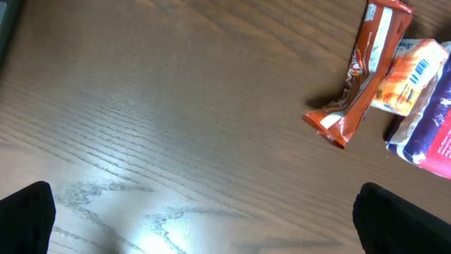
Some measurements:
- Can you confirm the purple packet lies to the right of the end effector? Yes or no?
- yes
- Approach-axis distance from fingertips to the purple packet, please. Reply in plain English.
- Estimated 176 millimetres.
